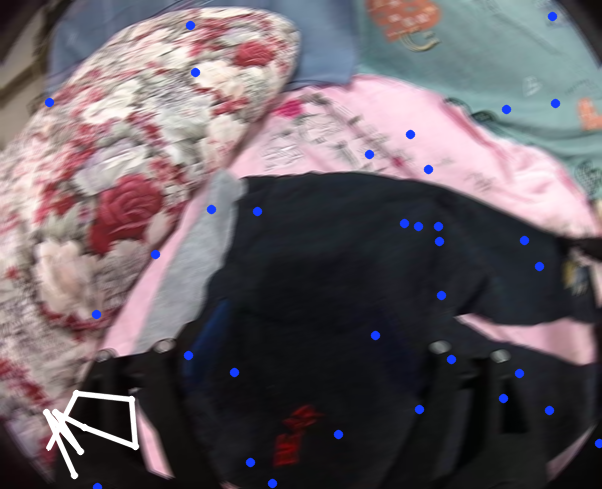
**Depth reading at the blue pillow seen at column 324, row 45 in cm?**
About 33.9 cm.

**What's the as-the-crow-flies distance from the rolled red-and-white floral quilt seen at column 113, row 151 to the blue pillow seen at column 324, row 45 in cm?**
Approximately 42.0 cm.

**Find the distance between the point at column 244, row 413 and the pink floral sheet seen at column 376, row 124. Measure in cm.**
I get 40.0 cm.

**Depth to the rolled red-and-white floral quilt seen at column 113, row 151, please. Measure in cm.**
Looks like 14.5 cm.

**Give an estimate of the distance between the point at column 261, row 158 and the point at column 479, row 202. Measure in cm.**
About 29.0 cm apart.

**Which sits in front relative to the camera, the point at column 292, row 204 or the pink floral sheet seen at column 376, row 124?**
The point at column 292, row 204.

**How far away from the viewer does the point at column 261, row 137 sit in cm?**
The point at column 261, row 137 sits about 31.0 cm away.

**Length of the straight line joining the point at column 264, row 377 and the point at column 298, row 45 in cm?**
I get 52.9 cm.

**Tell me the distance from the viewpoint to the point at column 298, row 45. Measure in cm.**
34.8 cm.

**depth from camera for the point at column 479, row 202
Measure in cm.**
Close to 23.1 cm.

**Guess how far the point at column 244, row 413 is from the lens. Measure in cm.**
Its depth is about 11.4 cm.

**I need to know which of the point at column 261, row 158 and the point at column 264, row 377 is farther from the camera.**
The point at column 261, row 158 is deeper.

